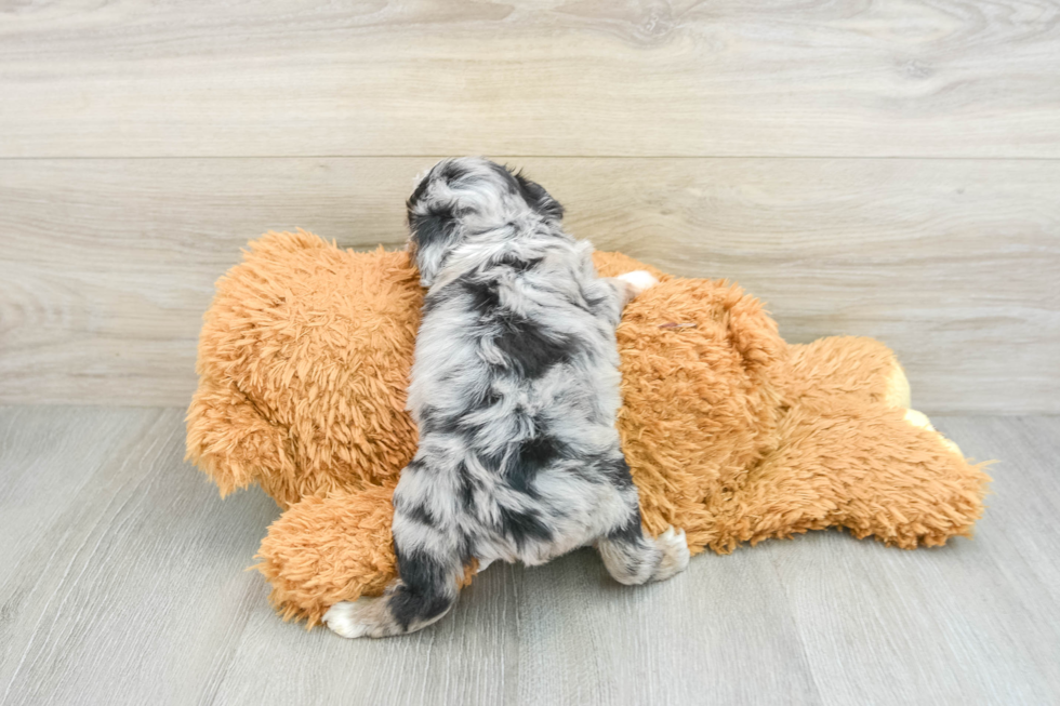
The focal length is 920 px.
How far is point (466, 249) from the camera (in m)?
0.51
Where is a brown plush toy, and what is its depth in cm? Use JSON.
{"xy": [674, 420], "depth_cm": 52.4}
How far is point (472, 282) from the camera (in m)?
0.50
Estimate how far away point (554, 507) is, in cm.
47.0
